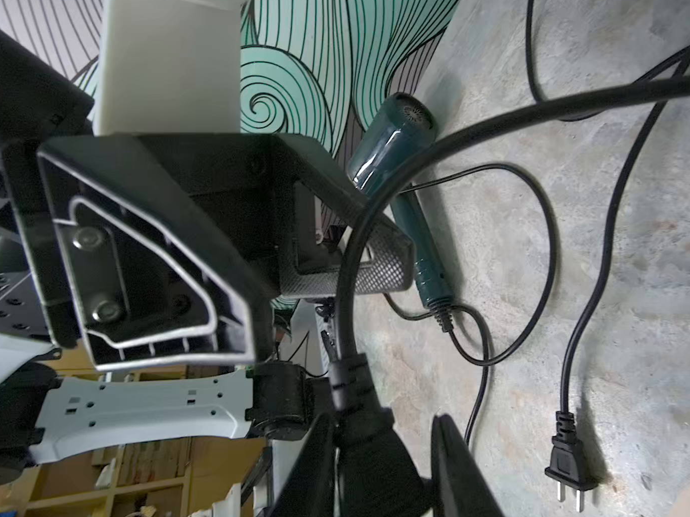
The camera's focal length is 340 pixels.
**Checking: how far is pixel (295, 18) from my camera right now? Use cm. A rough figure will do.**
About 44 cm.

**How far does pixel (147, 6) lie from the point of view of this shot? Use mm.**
About 112 mm.

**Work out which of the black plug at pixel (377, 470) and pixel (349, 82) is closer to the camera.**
The black plug at pixel (377, 470).

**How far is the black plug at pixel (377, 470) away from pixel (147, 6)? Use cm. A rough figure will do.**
About 14 cm.

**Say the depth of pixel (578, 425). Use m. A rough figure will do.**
About 0.22 m.

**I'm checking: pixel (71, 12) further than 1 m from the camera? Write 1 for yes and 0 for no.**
0

